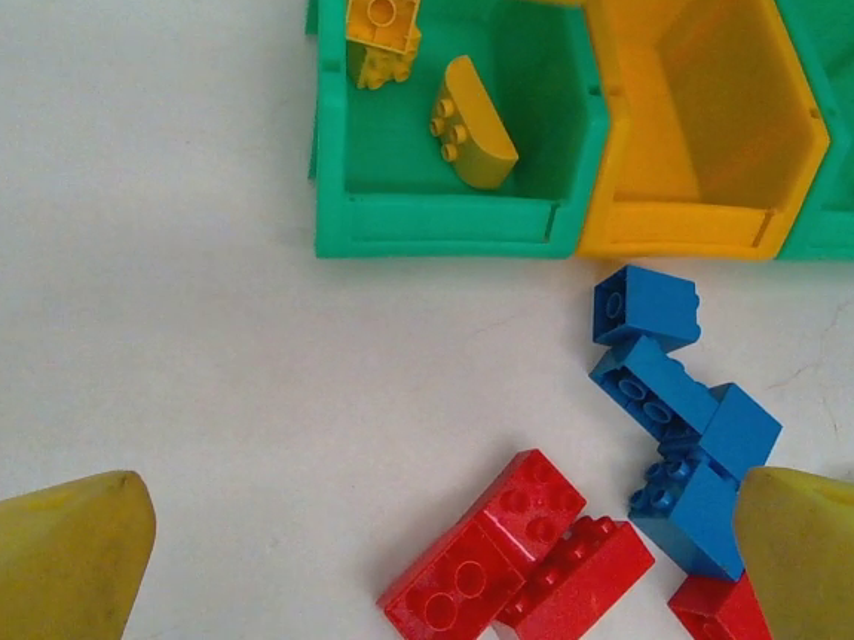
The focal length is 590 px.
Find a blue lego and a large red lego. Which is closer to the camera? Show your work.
Blue lego: at (642, 302), depth ≈ 27.5 cm
Large red lego: at (596, 565), depth ≈ 22.6 cm
Depths: 22.6 < 27.5
Closer to the camera: large red lego
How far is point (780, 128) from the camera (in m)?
0.295
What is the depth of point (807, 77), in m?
0.292
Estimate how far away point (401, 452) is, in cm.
25.2
